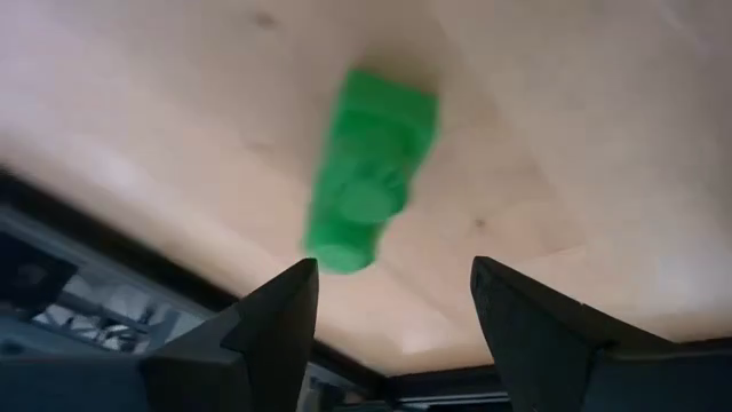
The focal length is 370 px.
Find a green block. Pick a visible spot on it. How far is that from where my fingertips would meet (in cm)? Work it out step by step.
Where the fingertips would meet: at (403, 274), depth ≈ 11.0 cm
Green block: at (368, 166), depth ≈ 9.8 cm
Ahead = object depth - fingertip depth = 9.8 - 11.0 = -1.2 cm
Right of the fingertips ≈ -1.0 cm
Down from the fingertips ≈ -3.0 cm
Straight-line distance = √(ahead² + right² + down²) = √((-1.2)² + (-1.0)² + (-3.0)²) = 3.4 cm
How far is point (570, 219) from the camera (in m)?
0.144
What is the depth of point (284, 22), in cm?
10.5
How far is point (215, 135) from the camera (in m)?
0.143
